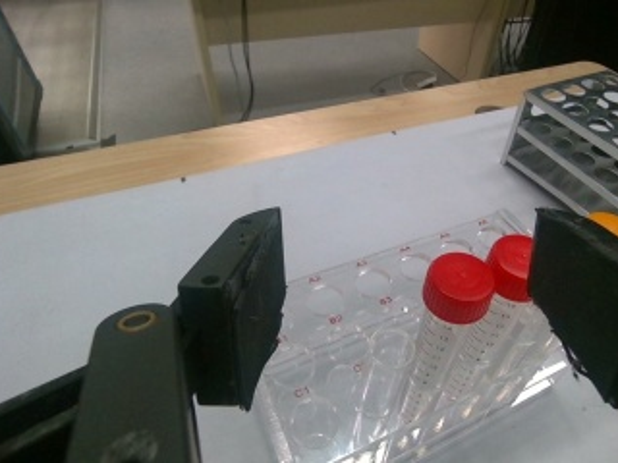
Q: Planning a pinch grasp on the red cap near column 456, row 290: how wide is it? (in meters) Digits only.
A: 0.020
